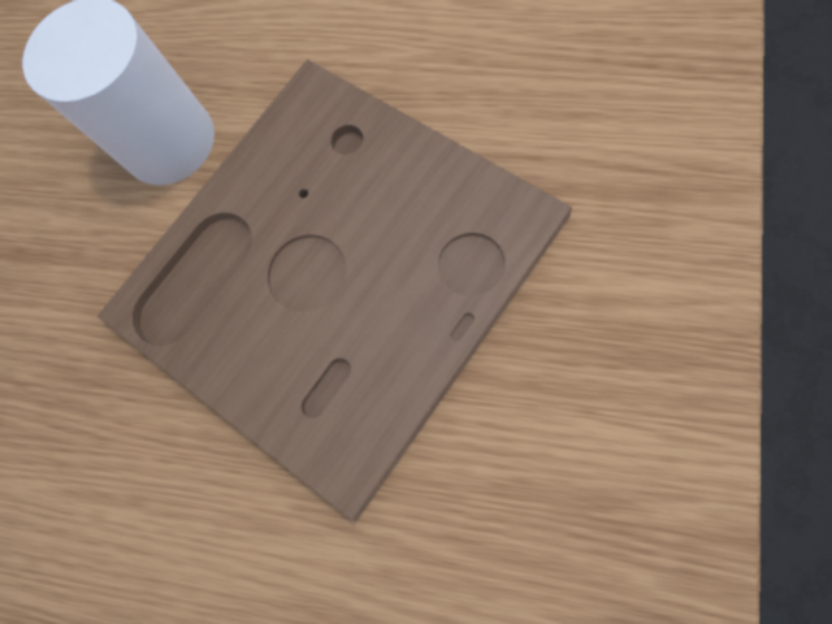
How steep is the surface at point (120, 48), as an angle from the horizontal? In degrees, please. 0°
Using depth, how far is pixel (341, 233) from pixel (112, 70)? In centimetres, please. 13.3 centimetres
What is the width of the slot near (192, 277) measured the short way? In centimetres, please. 3.7 centimetres
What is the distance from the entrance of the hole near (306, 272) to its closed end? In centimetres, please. 0.4 centimetres
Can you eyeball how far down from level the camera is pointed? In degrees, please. 72°
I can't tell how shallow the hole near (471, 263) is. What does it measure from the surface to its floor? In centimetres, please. 0.4 centimetres
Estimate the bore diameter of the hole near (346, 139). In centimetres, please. 1.9 centimetres
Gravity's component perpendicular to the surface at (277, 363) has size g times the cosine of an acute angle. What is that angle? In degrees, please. 0°
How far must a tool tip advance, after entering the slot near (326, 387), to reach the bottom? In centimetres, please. 0.5 centimetres
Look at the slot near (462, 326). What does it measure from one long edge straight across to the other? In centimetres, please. 0.6 centimetres
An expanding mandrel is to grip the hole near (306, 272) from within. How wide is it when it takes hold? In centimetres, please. 4.3 centimetres
